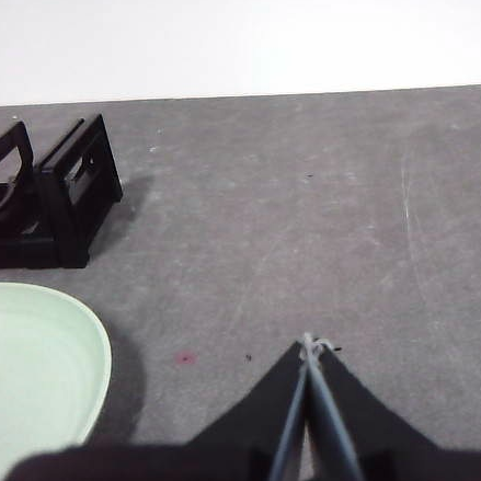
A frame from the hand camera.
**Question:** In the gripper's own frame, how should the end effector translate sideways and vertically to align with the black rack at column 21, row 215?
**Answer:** Left: 240mm; down: 44mm.

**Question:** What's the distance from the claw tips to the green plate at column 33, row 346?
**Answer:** 233mm.

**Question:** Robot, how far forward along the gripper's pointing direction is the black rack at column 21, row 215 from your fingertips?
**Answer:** 279mm.

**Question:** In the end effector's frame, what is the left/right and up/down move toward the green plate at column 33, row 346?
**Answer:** Left: 166mm; down: 84mm.

